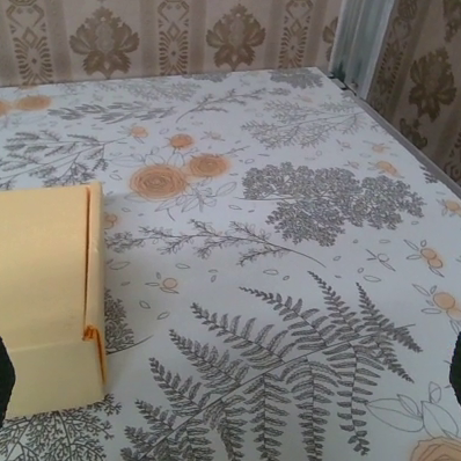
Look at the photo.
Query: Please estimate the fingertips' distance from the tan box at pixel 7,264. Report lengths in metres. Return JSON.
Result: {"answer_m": 0.147}
